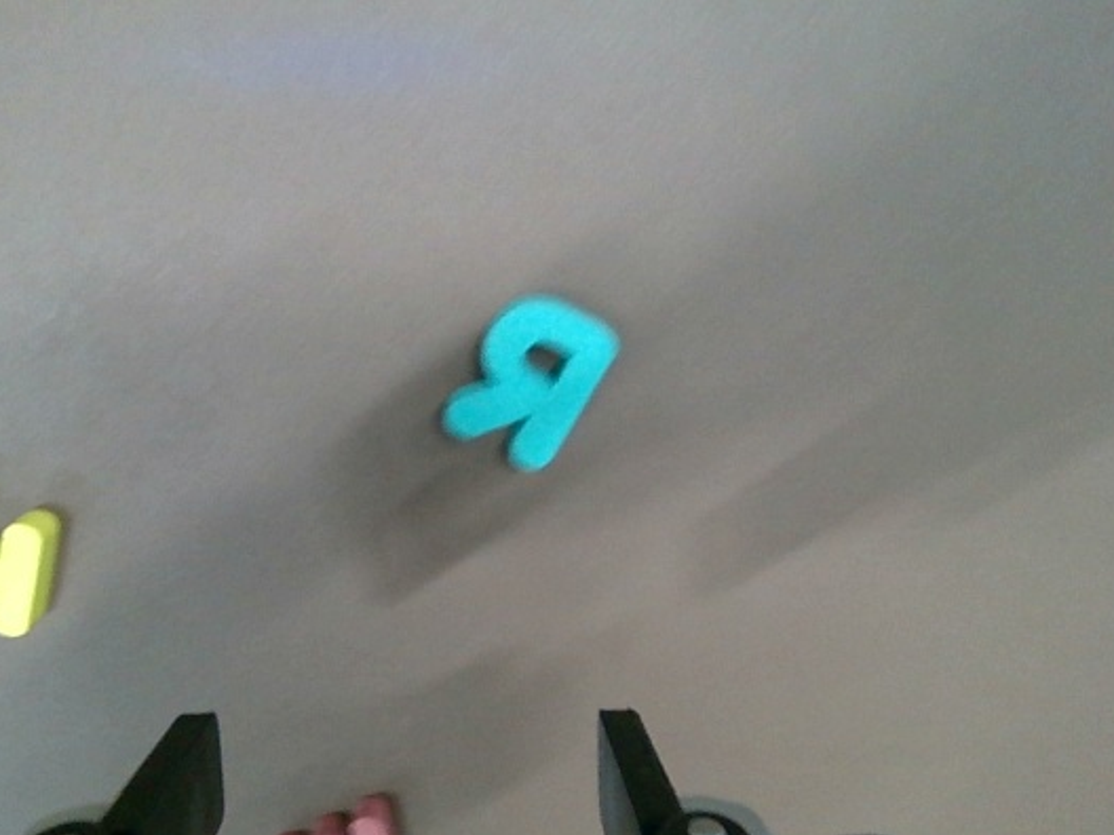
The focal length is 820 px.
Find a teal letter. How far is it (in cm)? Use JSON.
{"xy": [532, 384], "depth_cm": 17.3}
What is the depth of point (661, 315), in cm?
17.5
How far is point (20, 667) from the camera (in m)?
0.208
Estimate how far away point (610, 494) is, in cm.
19.0
